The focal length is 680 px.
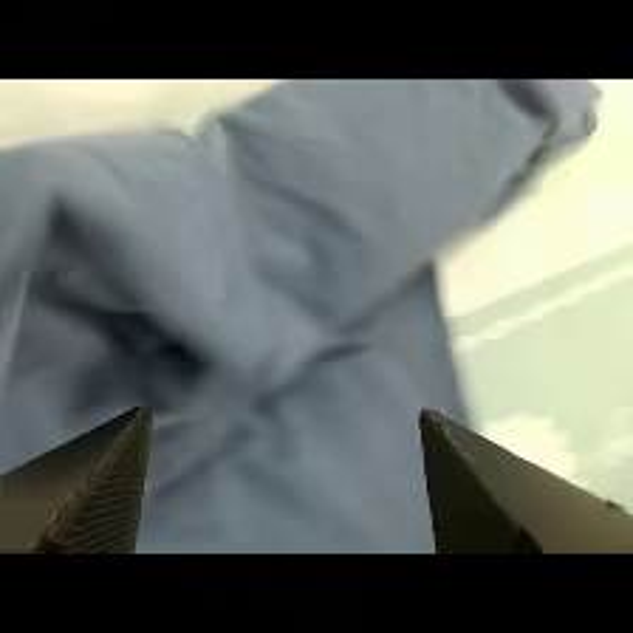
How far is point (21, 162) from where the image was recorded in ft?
0.923

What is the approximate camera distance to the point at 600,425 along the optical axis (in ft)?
1.540

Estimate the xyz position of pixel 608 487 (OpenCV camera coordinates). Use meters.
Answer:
(0.220, 0.112, 0.476)

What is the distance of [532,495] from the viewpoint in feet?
0.286

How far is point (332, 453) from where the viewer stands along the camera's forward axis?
363 mm

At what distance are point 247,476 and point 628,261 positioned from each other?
317mm

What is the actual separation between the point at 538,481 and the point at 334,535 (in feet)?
0.951

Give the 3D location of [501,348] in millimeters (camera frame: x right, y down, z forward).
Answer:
(128, 13, 421)

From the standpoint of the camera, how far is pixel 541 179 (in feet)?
1.414

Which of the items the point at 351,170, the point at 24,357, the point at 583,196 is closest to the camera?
the point at 24,357

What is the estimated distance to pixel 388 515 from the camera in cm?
38.3

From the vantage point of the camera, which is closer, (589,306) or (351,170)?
(351,170)

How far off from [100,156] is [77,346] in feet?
0.276

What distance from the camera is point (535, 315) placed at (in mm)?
434

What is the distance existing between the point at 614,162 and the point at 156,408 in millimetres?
354

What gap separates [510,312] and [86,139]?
26.9 centimetres

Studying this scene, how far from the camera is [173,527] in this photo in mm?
323

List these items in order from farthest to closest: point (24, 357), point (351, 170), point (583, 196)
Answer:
point (583, 196)
point (351, 170)
point (24, 357)

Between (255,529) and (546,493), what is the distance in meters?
0.273

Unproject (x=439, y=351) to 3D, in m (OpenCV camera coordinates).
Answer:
(0.084, 0.014, 0.396)

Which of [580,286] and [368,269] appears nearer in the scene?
[368,269]

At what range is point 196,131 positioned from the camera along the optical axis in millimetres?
317

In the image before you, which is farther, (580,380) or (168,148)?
(580,380)
